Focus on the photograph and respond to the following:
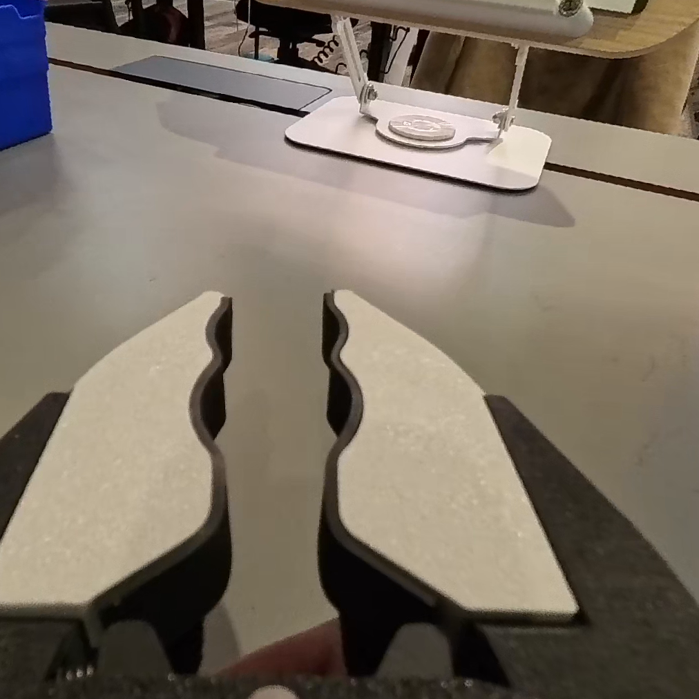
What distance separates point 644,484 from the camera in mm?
244

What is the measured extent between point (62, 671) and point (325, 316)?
8.0 centimetres

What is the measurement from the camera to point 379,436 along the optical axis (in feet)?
0.28

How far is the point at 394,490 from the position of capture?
0.08 metres

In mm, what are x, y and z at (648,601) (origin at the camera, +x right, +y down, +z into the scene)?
(33, 29, 69)

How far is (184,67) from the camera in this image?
2.203 ft

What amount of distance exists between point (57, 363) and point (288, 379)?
0.361 ft

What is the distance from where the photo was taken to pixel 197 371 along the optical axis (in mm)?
96

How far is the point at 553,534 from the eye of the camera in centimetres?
7.5

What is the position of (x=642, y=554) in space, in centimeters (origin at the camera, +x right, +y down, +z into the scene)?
(3.5, 2.5, 7.4)

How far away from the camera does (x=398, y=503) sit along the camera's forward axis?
0.08 meters

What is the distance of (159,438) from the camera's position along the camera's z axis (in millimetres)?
81

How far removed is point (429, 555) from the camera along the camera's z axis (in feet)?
0.23

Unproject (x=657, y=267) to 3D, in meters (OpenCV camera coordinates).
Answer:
(0.196, -0.053, 0.392)
